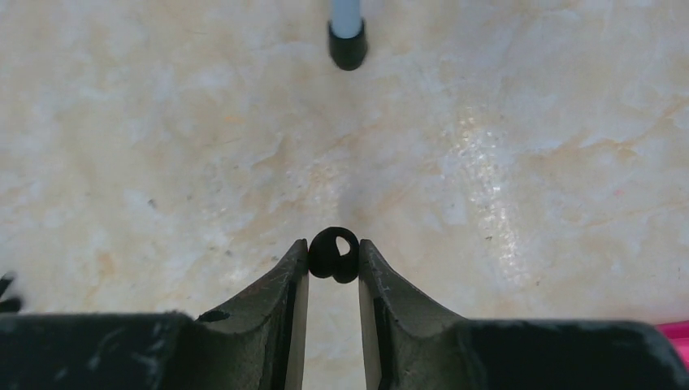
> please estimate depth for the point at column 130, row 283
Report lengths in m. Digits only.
0.227
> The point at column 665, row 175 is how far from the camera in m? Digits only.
0.170
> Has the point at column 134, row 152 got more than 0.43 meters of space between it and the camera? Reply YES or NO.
NO
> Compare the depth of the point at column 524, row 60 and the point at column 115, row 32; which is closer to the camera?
point at column 524, row 60
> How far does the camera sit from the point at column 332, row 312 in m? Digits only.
0.210
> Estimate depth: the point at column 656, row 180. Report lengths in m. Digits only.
0.171
